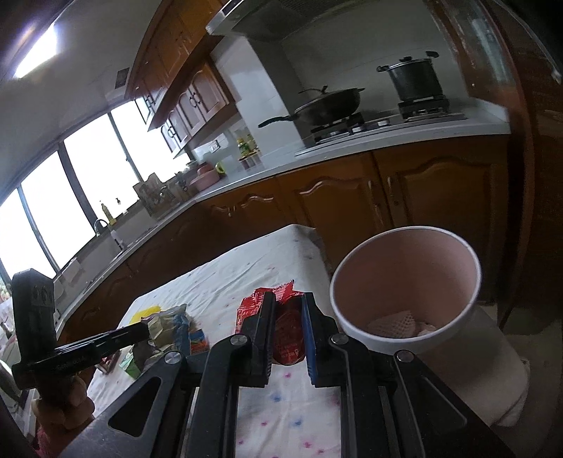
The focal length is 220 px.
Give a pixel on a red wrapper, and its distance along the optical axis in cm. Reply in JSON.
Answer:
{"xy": [289, 335], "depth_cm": 11.2}

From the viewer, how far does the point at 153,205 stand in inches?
63.53

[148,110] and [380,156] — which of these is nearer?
[380,156]

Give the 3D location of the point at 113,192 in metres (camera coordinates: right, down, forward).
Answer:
(-1.661, -0.473, 1.561)

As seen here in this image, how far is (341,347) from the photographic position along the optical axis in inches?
2.92

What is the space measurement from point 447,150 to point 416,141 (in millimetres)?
101

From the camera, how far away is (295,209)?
0.98 metres

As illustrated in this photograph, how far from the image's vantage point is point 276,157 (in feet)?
3.96

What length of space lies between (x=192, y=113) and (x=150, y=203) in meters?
0.83

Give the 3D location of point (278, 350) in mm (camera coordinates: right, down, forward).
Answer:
(-4, 59, 109)

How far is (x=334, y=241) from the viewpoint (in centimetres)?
95.7

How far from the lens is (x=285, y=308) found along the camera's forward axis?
118 millimetres

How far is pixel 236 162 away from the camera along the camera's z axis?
162.7cm

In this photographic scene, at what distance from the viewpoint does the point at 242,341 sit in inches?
3.09

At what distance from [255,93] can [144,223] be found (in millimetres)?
1435

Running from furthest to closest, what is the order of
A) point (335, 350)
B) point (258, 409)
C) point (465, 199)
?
point (465, 199)
point (258, 409)
point (335, 350)

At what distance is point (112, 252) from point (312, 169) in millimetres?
1801

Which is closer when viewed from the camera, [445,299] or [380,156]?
[445,299]

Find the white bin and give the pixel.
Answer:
(472, 282)
